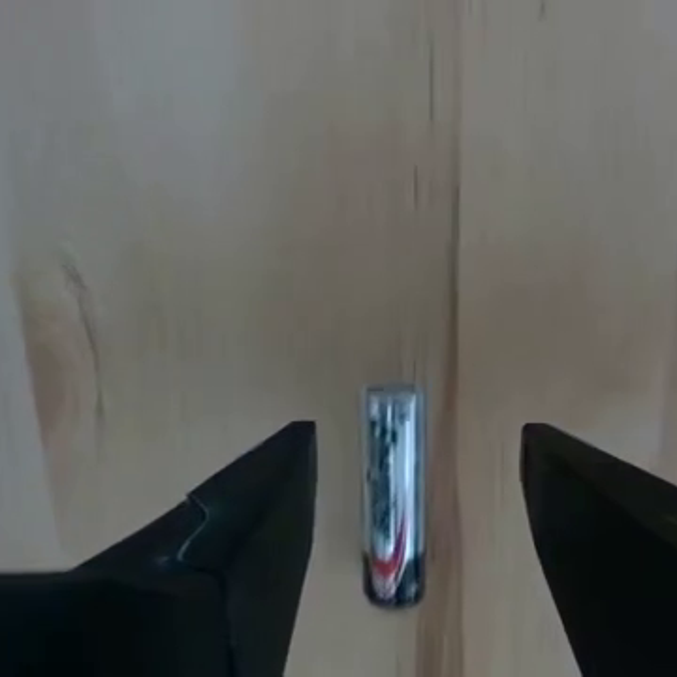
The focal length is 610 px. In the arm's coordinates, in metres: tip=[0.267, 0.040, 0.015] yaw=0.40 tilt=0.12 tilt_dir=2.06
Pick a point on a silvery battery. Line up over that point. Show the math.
Silvery battery: at (392, 493)
Going straight down, the gripper lands at: (410, 412)
Error right in the image ≈ -0.003 m
Error up in the image ≈ -0.016 m
Image right, in the arm's axes = (cos(yaw), sin(yaw)) = (cos(0.40), sin(0.40)) = (0.921, 0.389)
Image up, in the arm's axes = (-sin(yaw), cos(yaw)) = (-0.389, 0.921)
Move = error right · image right + error up · image up = -0.003 · (0.921, 0.389) + (-0.016) · (-0.389, 0.921) = (0.003, -0.016) m
New position = tip + move = (0.267, 0.040) + (0.003, -0.016) = (0.270, 0.024) m
Distance to move = √(0.003² + (-0.016)²) = 0.016 m
Lined up to begin with (within 0.02 m)? 0.016 < 0.02, so yes
